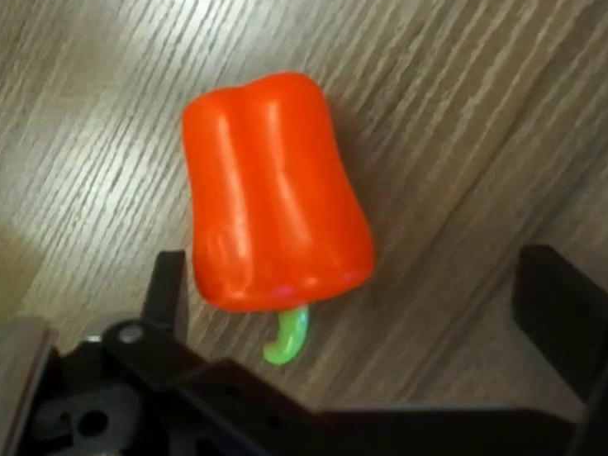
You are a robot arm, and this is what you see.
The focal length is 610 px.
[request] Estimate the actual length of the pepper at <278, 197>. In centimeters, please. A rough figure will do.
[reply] 7
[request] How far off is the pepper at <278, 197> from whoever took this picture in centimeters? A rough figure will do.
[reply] 15
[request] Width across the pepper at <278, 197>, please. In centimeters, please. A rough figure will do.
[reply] 4
